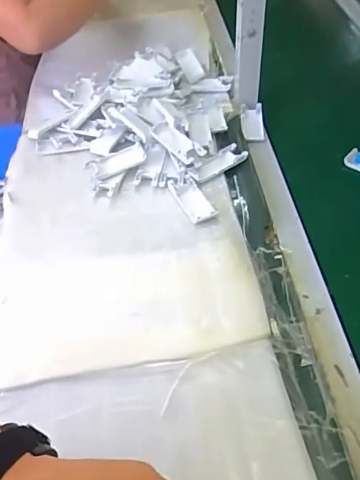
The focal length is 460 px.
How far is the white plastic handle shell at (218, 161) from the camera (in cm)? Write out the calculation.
Endpoints: (194, 181), (247, 151)
Real size ≈ 10.1 cm
Apparent size = √((247 - 194)² + (181 - 151)²) = 61 px
Depth = focal length · real size / apparent size = 460 · 10.1 / 61 = 76.2 cm
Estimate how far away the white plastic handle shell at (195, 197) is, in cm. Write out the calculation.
Endpoints: (177, 179), (207, 221)
Real size ≈ 7.9 cm
Apparent size = √((207 - 177)² + (221 - 179)²) = 52 px
Depth = focal length · real size / apparent size = 460 · 7.9 / 52 = 69.9 cm
